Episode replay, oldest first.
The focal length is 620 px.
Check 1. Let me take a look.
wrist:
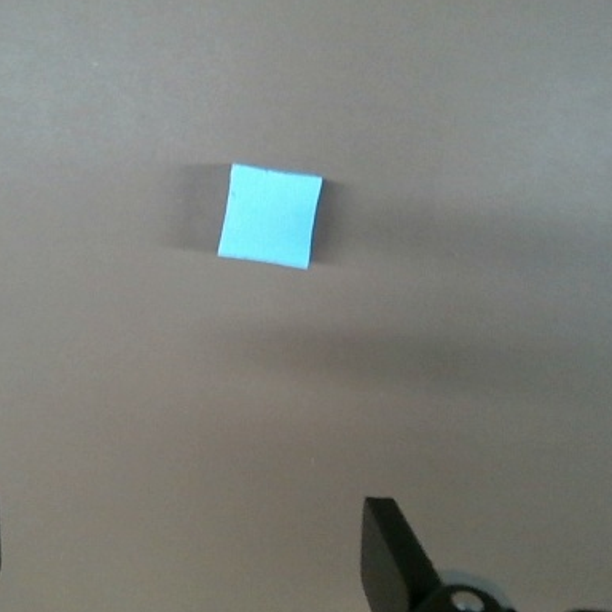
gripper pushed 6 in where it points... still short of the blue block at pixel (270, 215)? Yep.
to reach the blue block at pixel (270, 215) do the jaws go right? Yep.
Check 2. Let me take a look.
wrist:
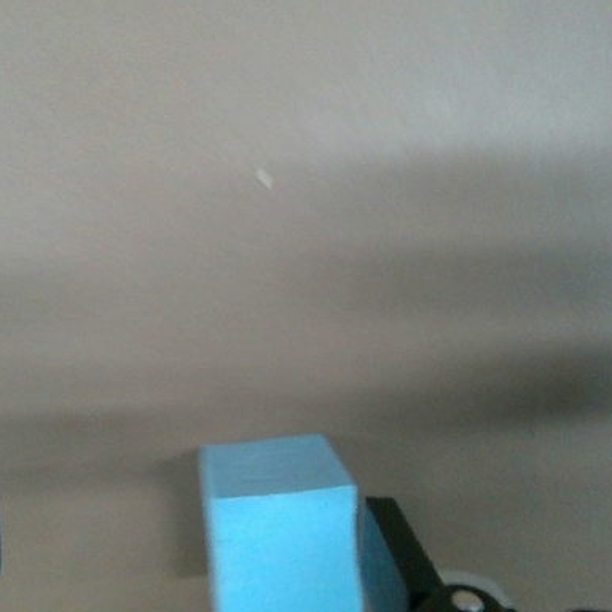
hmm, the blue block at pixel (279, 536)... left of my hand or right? That's right.
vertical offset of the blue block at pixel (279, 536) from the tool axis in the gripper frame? Shift 1.3 in down to line up.
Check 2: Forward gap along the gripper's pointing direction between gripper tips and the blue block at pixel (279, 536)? 2.6 in or so.
